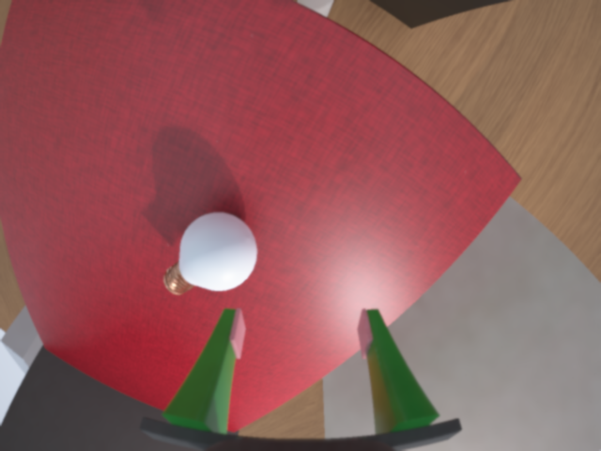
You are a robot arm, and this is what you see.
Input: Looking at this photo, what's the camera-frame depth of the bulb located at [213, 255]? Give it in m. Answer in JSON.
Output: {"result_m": 0.171}
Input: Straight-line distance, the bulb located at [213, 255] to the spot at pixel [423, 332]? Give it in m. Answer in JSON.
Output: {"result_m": 0.586}
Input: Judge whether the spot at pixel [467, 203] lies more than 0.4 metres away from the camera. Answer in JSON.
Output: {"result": false}
